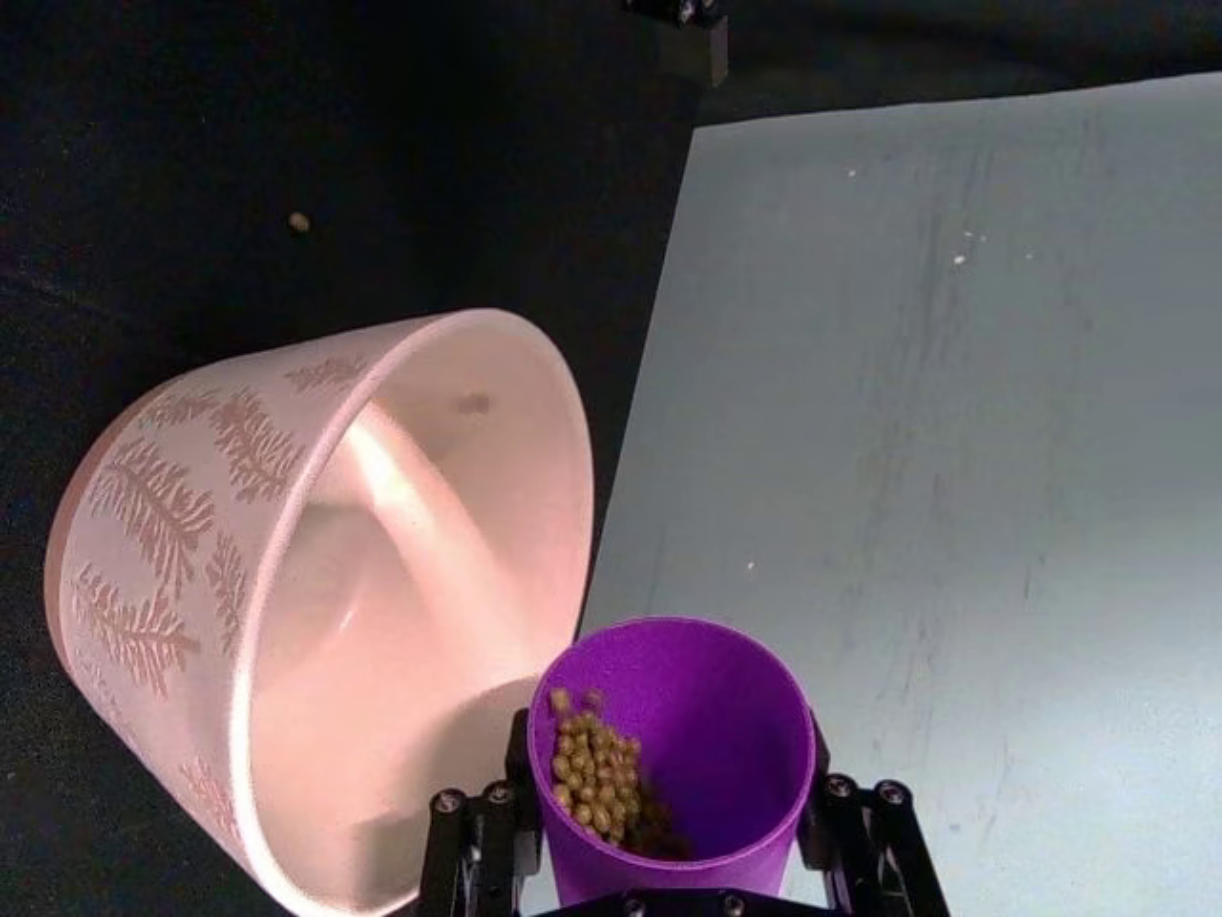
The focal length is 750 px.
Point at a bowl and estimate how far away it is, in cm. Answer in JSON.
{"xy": [189, 514], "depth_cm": 12.8}
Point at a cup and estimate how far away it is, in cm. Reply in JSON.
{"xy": [716, 736], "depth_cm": 15.9}
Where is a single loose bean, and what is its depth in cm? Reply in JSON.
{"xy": [296, 222], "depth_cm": 20.5}
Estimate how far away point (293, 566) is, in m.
0.21
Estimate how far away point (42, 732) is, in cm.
16.6
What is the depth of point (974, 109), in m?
0.74
